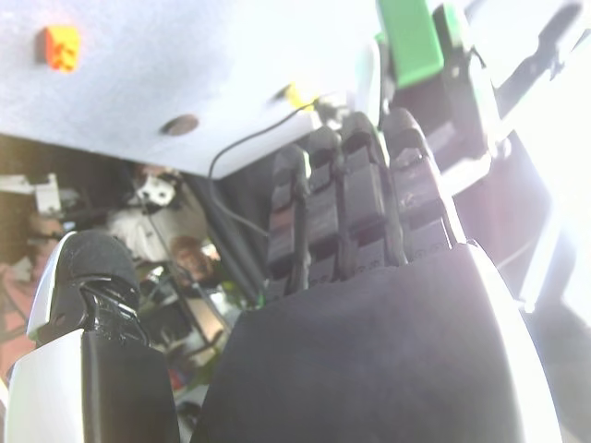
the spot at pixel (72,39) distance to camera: 21.1 centimeters
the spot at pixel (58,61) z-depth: 21.7 centimeters
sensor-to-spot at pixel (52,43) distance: 20.5 centimeters
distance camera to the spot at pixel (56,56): 21.4 centimeters
